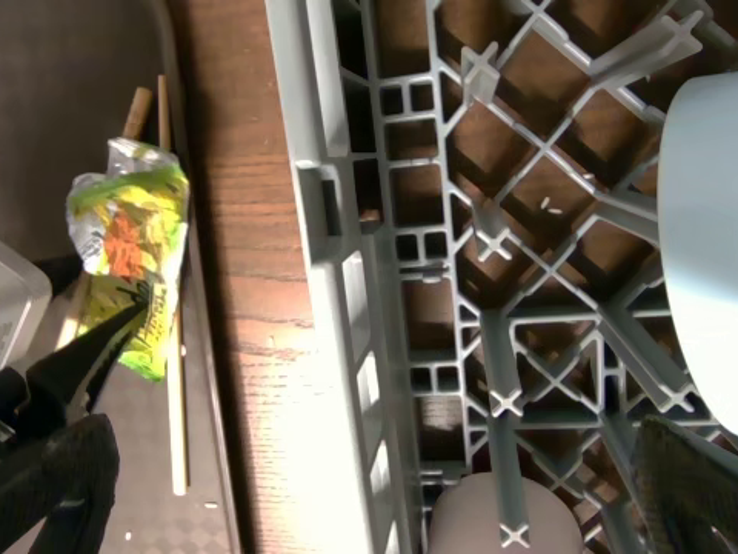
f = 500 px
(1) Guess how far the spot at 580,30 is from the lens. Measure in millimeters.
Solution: 212 mm
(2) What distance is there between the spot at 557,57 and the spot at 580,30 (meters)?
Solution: 0.014 m
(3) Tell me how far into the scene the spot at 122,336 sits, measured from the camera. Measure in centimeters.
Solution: 24.9 cm
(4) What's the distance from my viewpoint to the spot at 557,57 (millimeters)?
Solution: 217 mm
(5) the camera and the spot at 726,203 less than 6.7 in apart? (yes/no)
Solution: yes
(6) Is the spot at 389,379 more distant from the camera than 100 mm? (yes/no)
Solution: yes
